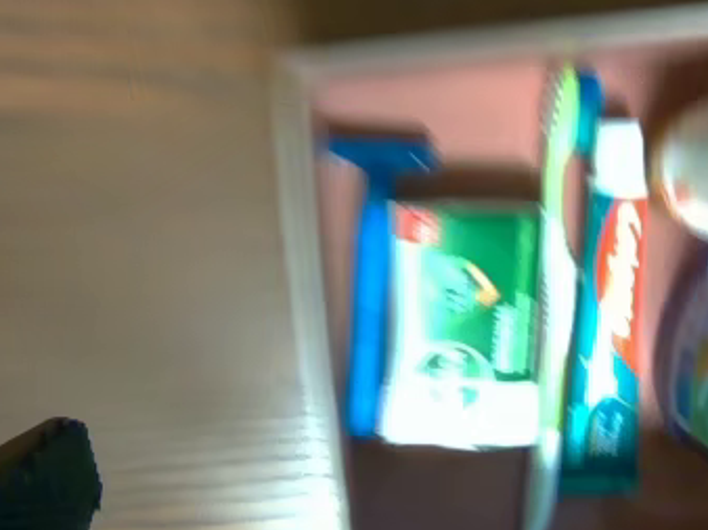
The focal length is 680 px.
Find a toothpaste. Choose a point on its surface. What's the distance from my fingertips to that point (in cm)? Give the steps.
Where the fingertips would meet: at (393, 451), depth ≈ 9.5 cm
Toothpaste: at (602, 369), depth ≈ 26.7 cm
Forward = object depth - fingertip depth = 26.7 - 9.5 = 17.2 cm
Right of the fingertips ≈ 8.0 cm
Down from the fingertips ≈ 2.9 cm
Distance = √(forward² + right² + down²) = √(17.2² + 8.0² + 2.9²) = 19.2 cm
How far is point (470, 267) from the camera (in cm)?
24.0
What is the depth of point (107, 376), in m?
0.26
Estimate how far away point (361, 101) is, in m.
0.26
